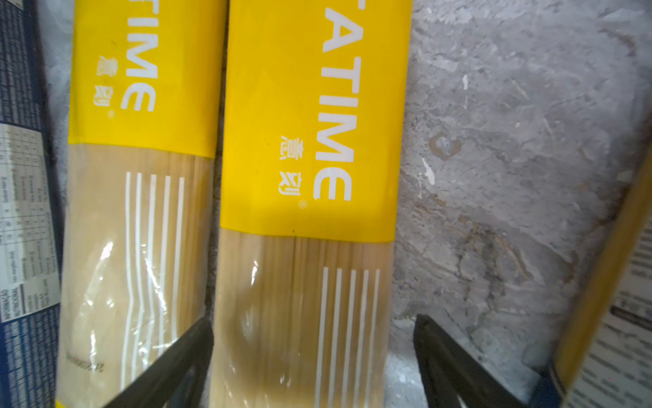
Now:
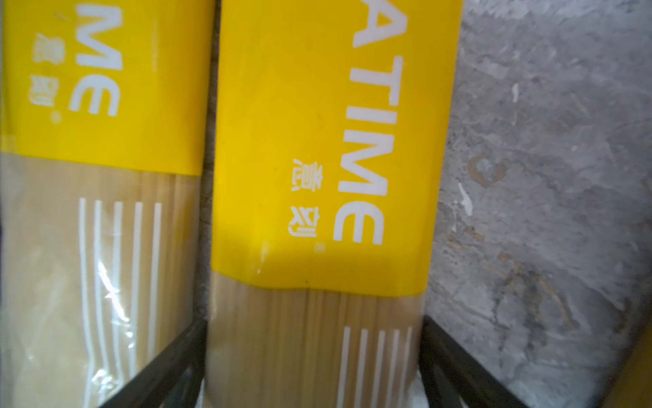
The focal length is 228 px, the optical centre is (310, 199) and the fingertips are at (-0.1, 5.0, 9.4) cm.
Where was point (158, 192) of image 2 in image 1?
[182, 169]
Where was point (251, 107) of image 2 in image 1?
[250, 101]
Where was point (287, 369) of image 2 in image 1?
[280, 300]
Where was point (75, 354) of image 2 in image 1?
[119, 295]
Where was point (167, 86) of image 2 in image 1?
[189, 89]
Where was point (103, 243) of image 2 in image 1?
[142, 206]
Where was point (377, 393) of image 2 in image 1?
[352, 321]
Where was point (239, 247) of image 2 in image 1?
[241, 205]
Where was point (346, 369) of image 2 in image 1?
[326, 301]
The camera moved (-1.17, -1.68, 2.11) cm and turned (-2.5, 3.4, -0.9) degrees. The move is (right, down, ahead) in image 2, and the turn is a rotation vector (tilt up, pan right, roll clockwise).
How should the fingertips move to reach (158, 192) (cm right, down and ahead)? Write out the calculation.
Same point in image 1: (182, 169)
Lens distortion: small
With the camera's turn undone = (182, 169) rotated by (2.5, -3.4, 0.9) degrees = (163, 155)
Shift in y = 155 - 192 = -37 px
Pixels from centre = 155 - 199 = -44 px
Depth = (focal length * move down - pixels from centre * move ahead) / shift = (228 * (-1.68) - (-44) * 2.11) / (-37) = (-383.04 - (-92.84)) / (-37) = -290.2 / (-37) = 7.8 cm
Right of the camera = (x - centre x) * depth / focal length = (158 - 310) * 7.8 / 228 = -5.2 cm
Down from the camera = (y - centre y) * depth / focal length = (192 - 199) * 7.8 / 228 = -0.2 cm
Offset = (right, down, depth) - fingertips = (-5.2, -0.2, 7.8) - (-0.1, 5.0, 9.4) = (-5.1, -5.2, -1.6) cm
Between the fingers? no
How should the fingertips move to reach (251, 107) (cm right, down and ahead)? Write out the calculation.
Same point in image 1: (250, 101)
Lens distortion: small
With the camera's turn undone = (250, 101) rotated by (2.5, -3.4, 0.9) degrees = (236, 86)
Shift in y = 86 - 107 = -21 px
Pixels from centre = 86 - 199 = -113 px
Depth = (focal length * move down - pixels from centre * move ahead) / shift = (228 * (-1.68) - (-113) * 2.11) / (-21) = (-383.04 - (-238.43)) / (-21) = -144.61 / (-21) = 6.9 cm
Right of the camera ~ -1.8 cm
Down from the camera ~ -2.6 cm
Offset = (right, down, depth) - fingertips = (-1.8, -2.6, 6.9) - (-0.1, 5.0, 9.4) = (-1.7, -7.6, -2.5) cm
Between the fingers? no
